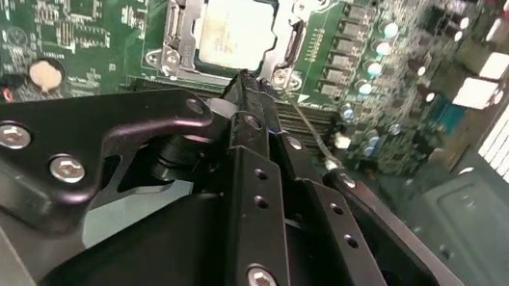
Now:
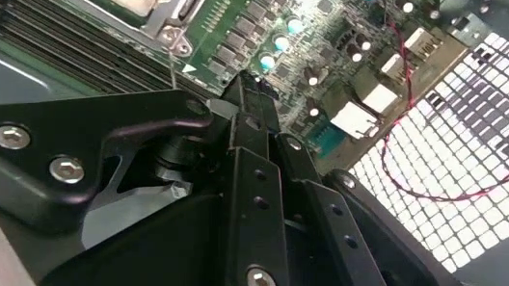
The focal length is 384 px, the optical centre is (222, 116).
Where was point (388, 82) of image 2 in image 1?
[494, 47]
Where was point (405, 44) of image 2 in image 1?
[504, 7]
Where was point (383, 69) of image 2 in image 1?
[487, 37]
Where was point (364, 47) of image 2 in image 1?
[463, 24]
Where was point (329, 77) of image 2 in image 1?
[433, 61]
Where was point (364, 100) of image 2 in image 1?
[480, 70]
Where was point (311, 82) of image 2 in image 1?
[420, 71]
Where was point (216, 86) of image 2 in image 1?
[331, 104]
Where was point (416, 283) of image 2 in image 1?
on the gripper
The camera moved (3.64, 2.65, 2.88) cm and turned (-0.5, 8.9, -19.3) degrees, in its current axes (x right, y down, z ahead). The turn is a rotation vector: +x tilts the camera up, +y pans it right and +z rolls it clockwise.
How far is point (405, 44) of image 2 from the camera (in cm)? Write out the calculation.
Match in image 1: (504, 7)
Lens distortion: small
With the camera's turn undone = (504, 7) rotated by (0.5, -8.9, 19.3) degrees = (440, 95)
Shift in y = 95 - 44 = 51 px
Pixels from centre = 95 - 116 = -21 px
Depth = (focal length * move down - pixels from centre * move ahead) / shift = (384 * 2.65 - (-21) * 2.88) / 51 = (1017.6 - (-60.48)) / 51 = 1078.08 / 51 = 21.1 cm
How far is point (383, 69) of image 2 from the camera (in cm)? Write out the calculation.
Match in image 1: (487, 37)
Lens distortion: small
With the camera's turn undone = (487, 37) rotated by (0.5, -8.9, 19.3) degrees = (418, 115)
Shift in y = 115 - 69 = 46 px
Pixels from centre = 115 - 116 = -1 px
Depth = (focal length * move down - pixels from centre * move ahead) / shift = (384 * 2.65 - (-1) * 2.88) / 46 = (1017.6 - (-2.88)) / 46 = 1020.48 / 46 = 22.2 cm
